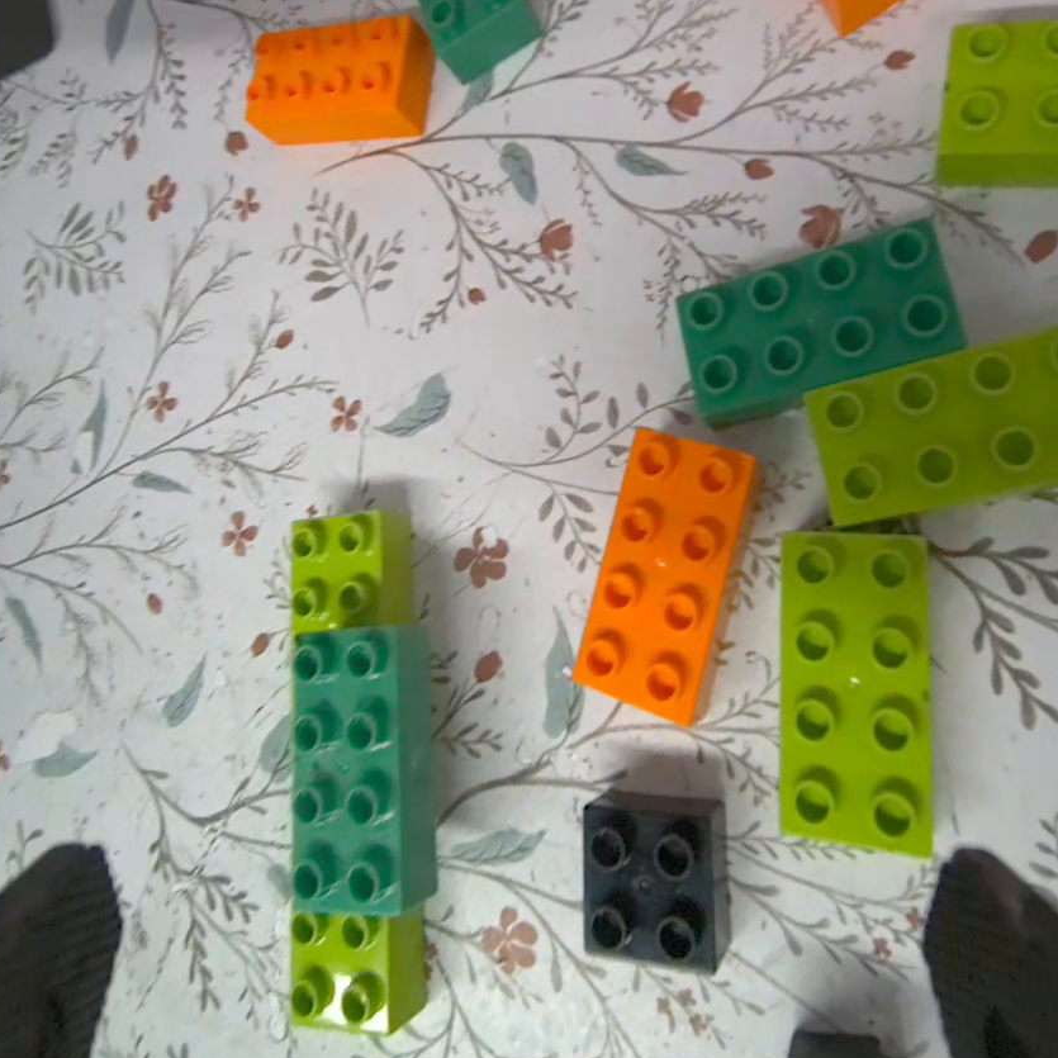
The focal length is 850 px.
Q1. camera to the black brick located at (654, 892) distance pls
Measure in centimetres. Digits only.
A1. 20.1

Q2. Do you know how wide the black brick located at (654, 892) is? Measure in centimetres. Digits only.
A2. 3.3

